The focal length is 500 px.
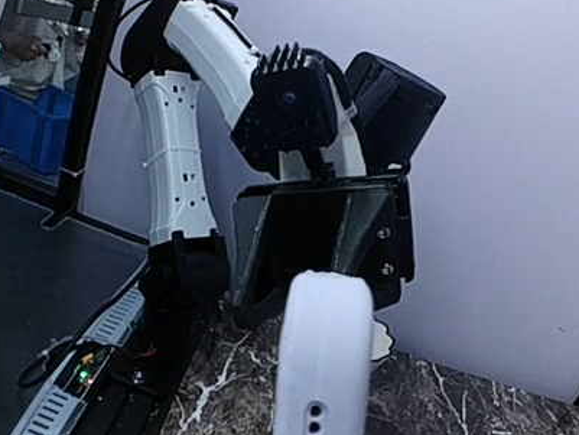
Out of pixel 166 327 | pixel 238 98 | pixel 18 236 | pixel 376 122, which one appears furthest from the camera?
pixel 18 236

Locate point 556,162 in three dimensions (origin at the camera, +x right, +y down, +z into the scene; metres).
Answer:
(0.405, -0.090, 0.677)

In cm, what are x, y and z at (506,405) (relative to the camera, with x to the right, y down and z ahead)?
(34.4, 29.5, 69.4)

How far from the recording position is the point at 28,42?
1108 mm

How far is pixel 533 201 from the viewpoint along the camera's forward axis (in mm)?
701

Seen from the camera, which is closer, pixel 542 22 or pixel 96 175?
pixel 542 22

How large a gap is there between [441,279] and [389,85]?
0.512m

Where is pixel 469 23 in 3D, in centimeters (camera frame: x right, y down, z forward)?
(24.7, -27.4, 62.4)

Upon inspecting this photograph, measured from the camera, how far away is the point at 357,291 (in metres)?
0.066

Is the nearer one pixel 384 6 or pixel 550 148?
pixel 384 6

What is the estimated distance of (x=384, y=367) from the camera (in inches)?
27.15

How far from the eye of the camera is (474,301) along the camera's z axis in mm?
765

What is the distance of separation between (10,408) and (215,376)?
24.3 cm

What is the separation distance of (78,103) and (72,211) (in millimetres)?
181

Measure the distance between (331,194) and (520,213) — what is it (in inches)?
21.92

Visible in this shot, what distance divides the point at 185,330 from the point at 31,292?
0.692ft

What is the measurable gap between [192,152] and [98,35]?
28.5cm

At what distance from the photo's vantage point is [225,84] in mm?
435

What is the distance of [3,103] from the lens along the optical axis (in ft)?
2.758

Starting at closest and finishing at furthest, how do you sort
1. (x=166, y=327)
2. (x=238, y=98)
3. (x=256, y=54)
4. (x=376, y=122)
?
(x=376, y=122)
(x=238, y=98)
(x=256, y=54)
(x=166, y=327)

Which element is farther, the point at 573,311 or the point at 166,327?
the point at 573,311

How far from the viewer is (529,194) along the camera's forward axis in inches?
27.51

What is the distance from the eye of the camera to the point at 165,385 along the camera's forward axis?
0.510 meters
